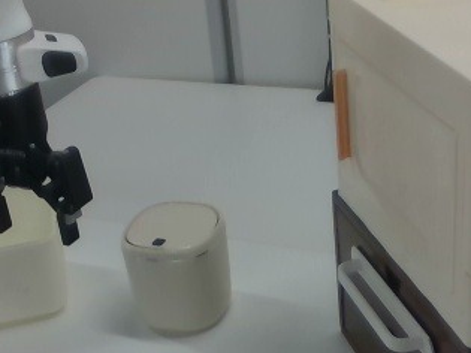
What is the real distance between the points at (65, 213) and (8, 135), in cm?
9.8
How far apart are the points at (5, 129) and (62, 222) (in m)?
0.111
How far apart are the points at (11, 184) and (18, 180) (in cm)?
1.4
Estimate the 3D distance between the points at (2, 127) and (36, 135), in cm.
3.6
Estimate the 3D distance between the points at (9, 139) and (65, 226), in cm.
10.6
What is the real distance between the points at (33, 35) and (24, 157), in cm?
11.8
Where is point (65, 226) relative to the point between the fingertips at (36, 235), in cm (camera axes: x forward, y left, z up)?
-4.1, -3.6, 0.7
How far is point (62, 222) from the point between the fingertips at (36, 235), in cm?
5.8
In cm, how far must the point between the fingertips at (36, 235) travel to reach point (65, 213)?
6.4
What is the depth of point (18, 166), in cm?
89.5
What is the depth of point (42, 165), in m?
0.893
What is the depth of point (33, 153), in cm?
88.8
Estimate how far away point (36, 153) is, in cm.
88.8
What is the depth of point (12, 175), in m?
0.918
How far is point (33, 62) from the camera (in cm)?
84.2
